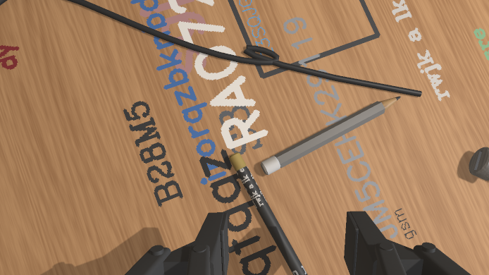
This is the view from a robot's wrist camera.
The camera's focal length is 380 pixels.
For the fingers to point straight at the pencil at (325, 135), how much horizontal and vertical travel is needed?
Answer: Right: 2.7 centimeters / up: 2.9 centimeters.
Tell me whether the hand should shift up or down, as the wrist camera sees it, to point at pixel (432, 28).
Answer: Up.
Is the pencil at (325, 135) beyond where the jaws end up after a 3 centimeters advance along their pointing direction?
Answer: Yes.
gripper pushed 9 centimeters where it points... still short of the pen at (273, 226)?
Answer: No.
